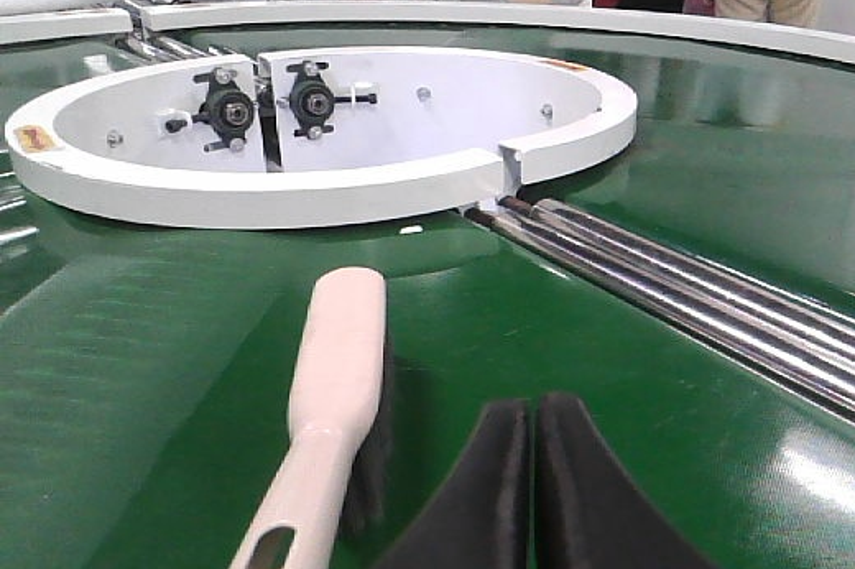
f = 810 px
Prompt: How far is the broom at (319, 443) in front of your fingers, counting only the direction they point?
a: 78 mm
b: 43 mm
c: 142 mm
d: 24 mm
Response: c

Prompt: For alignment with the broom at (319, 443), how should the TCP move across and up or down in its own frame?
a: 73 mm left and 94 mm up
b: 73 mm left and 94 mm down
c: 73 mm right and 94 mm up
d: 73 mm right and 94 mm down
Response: b

